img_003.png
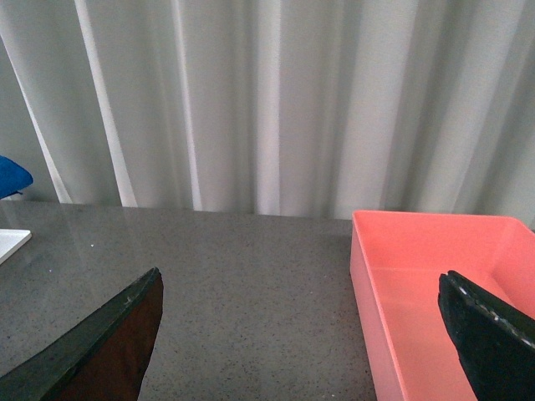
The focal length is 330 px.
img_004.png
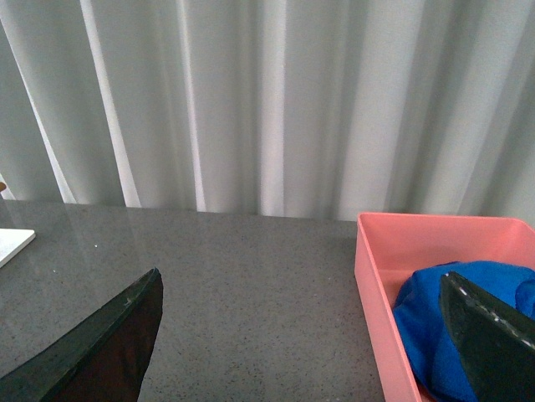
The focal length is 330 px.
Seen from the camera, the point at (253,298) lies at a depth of 49 centimetres.
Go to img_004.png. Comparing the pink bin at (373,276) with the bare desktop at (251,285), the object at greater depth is the bare desktop.
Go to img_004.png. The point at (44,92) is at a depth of 61 centimetres.
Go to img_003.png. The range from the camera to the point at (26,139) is 67 centimetres.
